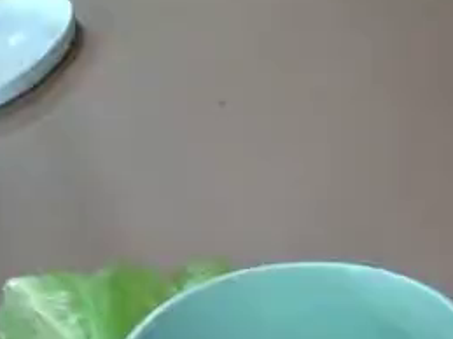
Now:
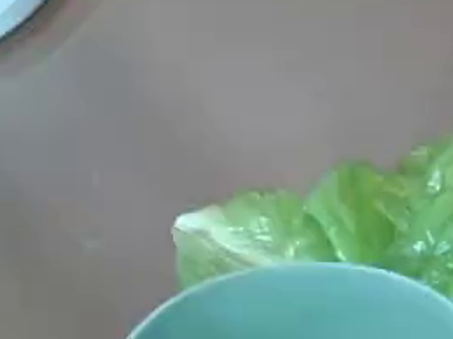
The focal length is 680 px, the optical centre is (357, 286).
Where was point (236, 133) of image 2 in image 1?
[116, 226]
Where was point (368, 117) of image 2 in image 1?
[212, 234]
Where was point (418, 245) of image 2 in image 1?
hidden
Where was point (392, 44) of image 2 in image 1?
[250, 181]
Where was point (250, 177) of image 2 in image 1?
[113, 262]
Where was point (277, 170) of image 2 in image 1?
[134, 261]
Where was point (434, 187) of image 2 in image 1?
hidden
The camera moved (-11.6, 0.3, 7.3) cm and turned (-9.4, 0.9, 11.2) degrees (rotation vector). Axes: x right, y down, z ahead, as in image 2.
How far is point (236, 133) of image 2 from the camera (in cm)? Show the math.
Match in image 1: (116, 226)
Lens distortion: small
Without the rotation = (116, 226) rotated by (9.4, -0.9, -11.2) degrees = (80, 162)
Parallax in x = 80 - 236 = -156 px
Pixels from centre = 80 - 357 = -277 px
Depth = (focal length * move right - pixels from centre * move ahead) / parallax = (680 * (-11.6) - (-277) * 7.3) / (-156) = (-7888 - (-2022.1)) / (-156) = -5865.9 / (-156) = 37.6 cm
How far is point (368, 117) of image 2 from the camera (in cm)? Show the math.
Match in image 1: (212, 234)
Lens distortion: small
Without the rotation = (212, 234) rotated by (9.4, -0.9, -11.2) degrees = (179, 151)
Parallax in x = 179 - 368 = -189 px
Pixels from centre = 179 - 357 = -178 px
Depth = (focal length * move right - pixels from centre * move ahead) / parallax = (680 * (-11.6) - (-178) * 7.3) / (-189) = (-7888 - (-1299.4)) / (-189) = -6588.6 / (-189) = 34.9 cm
